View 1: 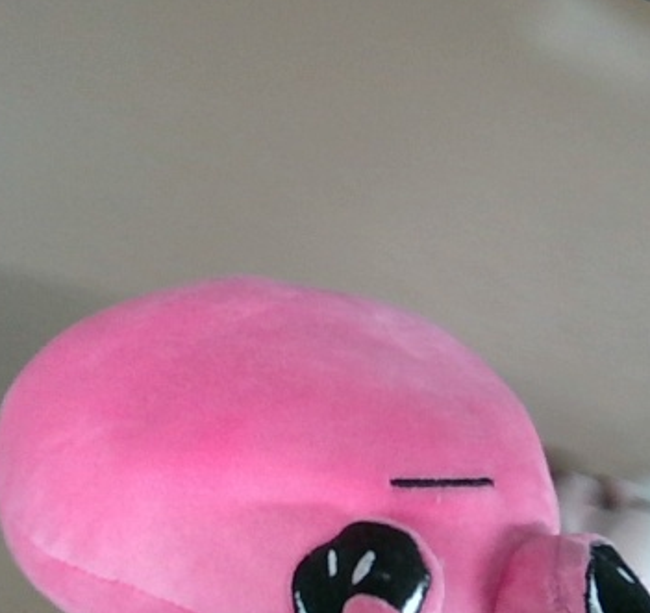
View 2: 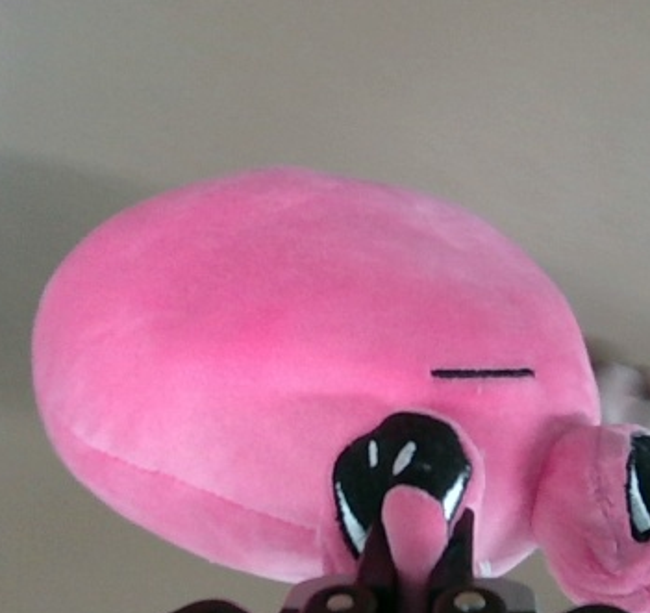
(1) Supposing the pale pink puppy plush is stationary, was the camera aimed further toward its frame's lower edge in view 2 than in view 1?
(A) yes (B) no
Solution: A
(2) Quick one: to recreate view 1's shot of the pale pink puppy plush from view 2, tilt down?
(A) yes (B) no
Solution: B
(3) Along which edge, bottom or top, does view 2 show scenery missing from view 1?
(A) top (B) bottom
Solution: B
